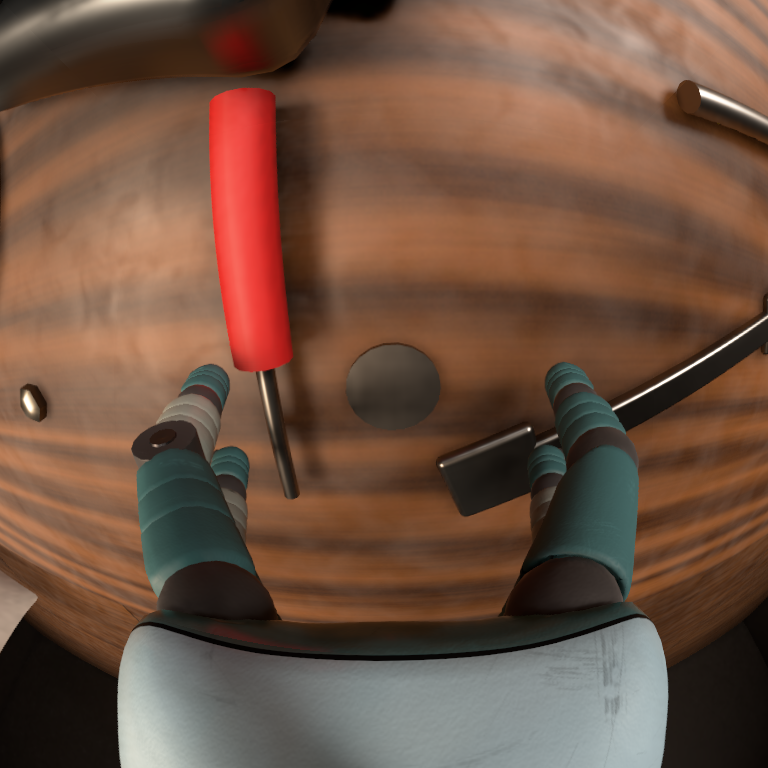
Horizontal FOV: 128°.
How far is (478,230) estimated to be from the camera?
11.8 centimetres

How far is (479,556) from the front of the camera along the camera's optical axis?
199 mm

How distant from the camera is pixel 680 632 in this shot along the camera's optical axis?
0.633 metres

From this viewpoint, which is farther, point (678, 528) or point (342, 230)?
point (678, 528)

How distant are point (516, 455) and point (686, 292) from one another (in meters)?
0.125

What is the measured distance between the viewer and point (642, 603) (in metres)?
0.427

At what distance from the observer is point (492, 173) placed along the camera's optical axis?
4.25 inches

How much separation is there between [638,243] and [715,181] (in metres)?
0.074

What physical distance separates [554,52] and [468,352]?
0.140 meters

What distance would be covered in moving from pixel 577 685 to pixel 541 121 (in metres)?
0.158

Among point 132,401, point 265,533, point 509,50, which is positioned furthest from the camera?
point 265,533

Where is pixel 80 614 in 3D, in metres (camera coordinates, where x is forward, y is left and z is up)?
(0.547, 0.872, -0.662)

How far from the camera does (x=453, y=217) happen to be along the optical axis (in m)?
0.116

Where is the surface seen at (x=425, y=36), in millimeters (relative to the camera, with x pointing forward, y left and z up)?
(82, -16, 132)

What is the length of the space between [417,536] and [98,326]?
212 millimetres

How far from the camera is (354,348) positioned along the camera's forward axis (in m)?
0.139

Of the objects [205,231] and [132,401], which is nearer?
[205,231]

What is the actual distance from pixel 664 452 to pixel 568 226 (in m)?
0.159

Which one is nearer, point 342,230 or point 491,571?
point 342,230

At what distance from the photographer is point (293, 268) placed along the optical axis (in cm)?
12.5

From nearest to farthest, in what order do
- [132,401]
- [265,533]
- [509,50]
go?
[509,50], [132,401], [265,533]

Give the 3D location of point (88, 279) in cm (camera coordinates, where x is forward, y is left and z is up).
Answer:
(12.1, 14.7, 5.2)

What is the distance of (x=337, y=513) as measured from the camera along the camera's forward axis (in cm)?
18.0
